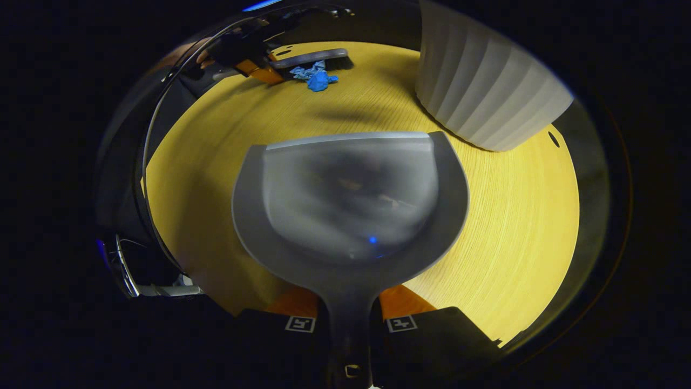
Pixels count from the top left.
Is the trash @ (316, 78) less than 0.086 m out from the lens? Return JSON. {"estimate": false}
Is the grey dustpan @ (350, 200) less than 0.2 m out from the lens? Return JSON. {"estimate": true}
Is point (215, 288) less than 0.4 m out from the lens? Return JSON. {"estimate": true}
